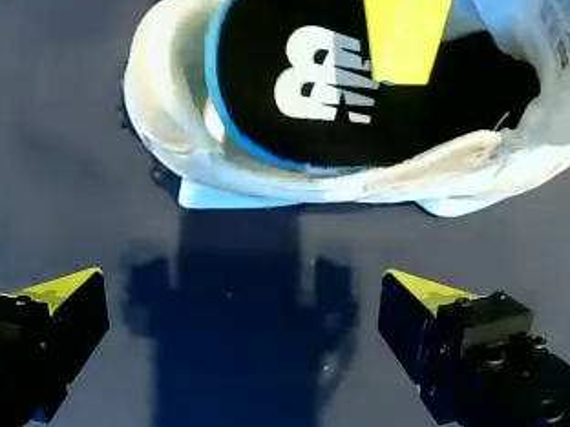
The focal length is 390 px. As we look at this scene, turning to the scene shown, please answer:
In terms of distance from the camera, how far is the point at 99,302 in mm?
101

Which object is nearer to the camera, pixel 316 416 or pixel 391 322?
pixel 391 322

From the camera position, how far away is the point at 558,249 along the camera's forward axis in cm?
24.0

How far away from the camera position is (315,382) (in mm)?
227

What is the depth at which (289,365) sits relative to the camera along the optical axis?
225 mm

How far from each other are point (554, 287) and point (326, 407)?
18.9cm

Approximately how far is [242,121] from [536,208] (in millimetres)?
245

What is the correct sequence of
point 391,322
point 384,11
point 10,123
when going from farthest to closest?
point 10,123 > point 391,322 > point 384,11

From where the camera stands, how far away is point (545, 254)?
23.9 centimetres

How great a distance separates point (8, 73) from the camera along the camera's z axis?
0.20 m

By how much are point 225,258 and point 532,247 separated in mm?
213

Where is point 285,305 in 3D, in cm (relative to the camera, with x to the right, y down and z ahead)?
(0.1, 5.5, 22.3)

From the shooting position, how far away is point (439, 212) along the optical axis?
0.22 metres

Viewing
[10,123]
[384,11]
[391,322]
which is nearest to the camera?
[384,11]

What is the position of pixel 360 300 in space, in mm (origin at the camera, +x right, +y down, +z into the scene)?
(46, 53, 227)

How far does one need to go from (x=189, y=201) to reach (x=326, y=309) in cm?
10.2

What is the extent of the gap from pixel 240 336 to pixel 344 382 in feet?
0.24

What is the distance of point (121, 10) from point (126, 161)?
0.10 m

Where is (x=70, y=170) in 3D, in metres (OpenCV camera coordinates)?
(-0.130, -0.022, 0.208)

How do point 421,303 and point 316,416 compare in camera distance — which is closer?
point 421,303

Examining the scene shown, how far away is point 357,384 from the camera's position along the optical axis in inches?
9.03

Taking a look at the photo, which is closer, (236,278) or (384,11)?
(384,11)

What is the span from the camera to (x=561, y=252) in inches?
9.48
